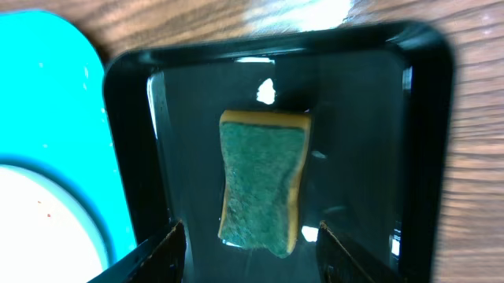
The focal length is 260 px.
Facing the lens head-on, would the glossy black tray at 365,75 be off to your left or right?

Left

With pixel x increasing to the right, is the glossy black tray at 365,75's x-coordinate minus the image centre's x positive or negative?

Positive

